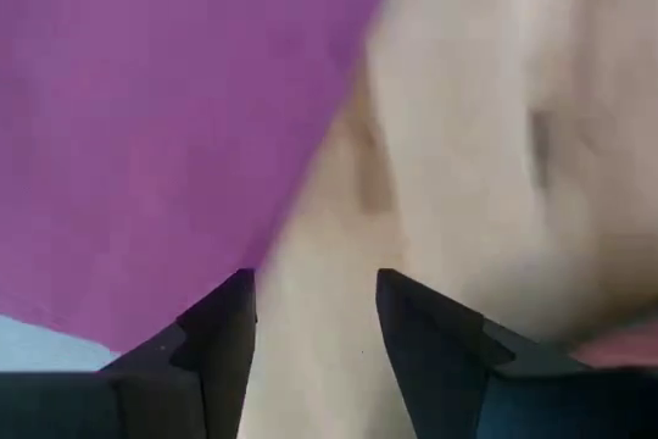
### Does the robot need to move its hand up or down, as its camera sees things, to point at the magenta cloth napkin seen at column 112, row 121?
Up.

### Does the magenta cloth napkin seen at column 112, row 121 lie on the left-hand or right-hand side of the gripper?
Left.

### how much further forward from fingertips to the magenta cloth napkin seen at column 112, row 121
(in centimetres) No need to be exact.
4 centimetres.

